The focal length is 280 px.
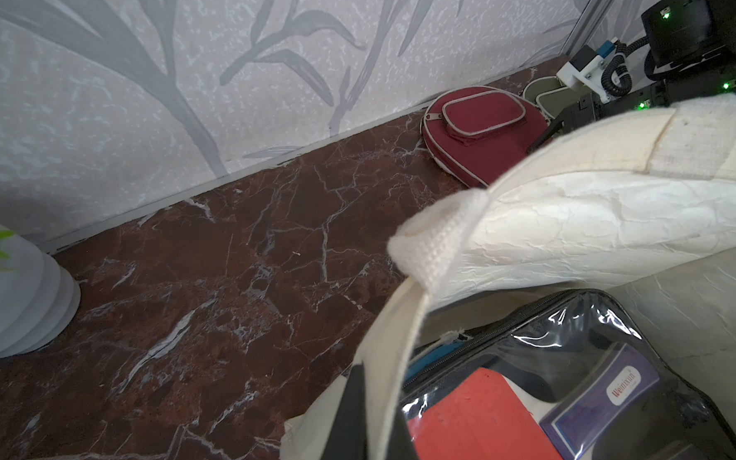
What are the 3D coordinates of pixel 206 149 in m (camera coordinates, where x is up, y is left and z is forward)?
(0.114, 0.245, 0.420)

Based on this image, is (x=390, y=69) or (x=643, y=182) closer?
(x=643, y=182)

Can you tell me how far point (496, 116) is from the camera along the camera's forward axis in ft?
1.49

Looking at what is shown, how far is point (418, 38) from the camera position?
453 mm

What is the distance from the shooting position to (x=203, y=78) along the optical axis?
1.142ft

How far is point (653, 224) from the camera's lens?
0.13 metres

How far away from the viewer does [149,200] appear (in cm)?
43.6

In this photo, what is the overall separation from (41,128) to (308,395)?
15.93 inches

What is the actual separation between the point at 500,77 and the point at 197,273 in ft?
2.15

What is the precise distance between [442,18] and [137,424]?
0.65 metres

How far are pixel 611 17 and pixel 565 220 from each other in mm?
741

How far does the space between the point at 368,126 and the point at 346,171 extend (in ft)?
0.36

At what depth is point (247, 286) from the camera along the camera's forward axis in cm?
36.5

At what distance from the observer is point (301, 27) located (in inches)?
14.12

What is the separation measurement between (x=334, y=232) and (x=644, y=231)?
1.064ft

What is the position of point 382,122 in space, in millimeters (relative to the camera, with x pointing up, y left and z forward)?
(187, -27, 510)

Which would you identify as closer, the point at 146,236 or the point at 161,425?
the point at 161,425

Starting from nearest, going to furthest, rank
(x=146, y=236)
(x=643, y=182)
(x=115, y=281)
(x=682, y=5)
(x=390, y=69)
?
(x=643, y=182), (x=682, y=5), (x=115, y=281), (x=146, y=236), (x=390, y=69)

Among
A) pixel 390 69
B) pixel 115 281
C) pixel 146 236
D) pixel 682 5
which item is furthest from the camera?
pixel 390 69

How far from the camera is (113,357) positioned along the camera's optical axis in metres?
0.32

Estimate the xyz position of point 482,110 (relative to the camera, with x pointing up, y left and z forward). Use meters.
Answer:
(0.187, -0.192, 0.459)

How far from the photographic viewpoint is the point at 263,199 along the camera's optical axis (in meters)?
0.43

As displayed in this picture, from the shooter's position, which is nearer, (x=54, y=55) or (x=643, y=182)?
(x=643, y=182)
